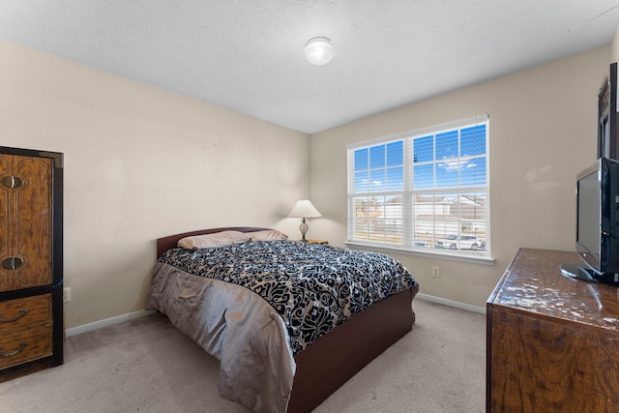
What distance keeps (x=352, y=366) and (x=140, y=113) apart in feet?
9.84

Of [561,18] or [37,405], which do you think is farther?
[561,18]

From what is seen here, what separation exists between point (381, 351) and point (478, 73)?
2.67 meters

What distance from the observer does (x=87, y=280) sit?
2410mm

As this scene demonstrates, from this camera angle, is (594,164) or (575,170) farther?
(575,170)

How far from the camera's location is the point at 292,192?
4.28 meters

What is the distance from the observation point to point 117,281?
257 centimetres

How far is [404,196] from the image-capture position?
342 centimetres

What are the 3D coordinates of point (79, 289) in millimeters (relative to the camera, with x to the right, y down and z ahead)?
(-2039, 738, 2367)

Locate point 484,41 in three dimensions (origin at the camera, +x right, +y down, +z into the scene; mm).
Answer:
(1351, -1280, 2064)

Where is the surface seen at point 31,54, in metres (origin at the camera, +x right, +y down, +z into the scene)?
(-2.25, -1.23, 2.16)

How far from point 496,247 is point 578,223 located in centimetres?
107

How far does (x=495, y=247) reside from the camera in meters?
2.67

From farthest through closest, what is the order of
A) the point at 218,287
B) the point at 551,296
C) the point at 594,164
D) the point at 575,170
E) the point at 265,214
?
the point at 265,214
the point at 575,170
the point at 218,287
the point at 594,164
the point at 551,296

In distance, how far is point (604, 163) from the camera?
3.64 feet

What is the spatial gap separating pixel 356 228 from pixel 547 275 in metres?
2.63

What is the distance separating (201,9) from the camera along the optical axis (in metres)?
1.75

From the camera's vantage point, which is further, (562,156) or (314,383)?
(562,156)

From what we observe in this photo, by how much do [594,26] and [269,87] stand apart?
8.71ft

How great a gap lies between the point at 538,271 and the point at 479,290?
150cm

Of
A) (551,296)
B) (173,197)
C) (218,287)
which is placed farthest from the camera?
(173,197)

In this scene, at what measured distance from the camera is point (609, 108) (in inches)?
56.9

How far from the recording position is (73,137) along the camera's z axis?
234 cm
